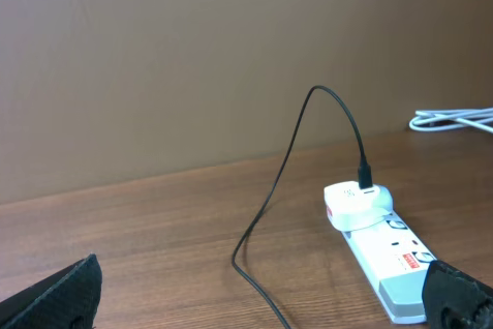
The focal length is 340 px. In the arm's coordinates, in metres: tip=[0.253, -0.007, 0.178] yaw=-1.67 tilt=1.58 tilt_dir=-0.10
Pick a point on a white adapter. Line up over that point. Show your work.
White adapter: pixel (393, 256)
Where the gripper would land: below the picture
Gap right in the picture ≈ 0.098 m
Gap up in the picture ≈ 0.178 m
Picture right, in the arm's axes = (cos(yaw), sin(yaw)) = (cos(-1.67), sin(-1.67)) = (-0.099, -0.995)
Picture up, in the arm's axes = (-sin(yaw), cos(yaw)) = (0.995, -0.099)
Move = gap right · picture right + gap up · picture up = 0.098 · (-0.099, -0.995) + 0.178 · (0.995, -0.099) = (0.167, -0.115) m
New position = tip + move = (0.253, -0.007) + (0.167, -0.115) = (0.420, -0.122) m
Length of the move = √(0.167² + (-0.115)²) = 0.203 m
Already lined up (within 0.02 m)? 0.203 ≥ 0.02, so no
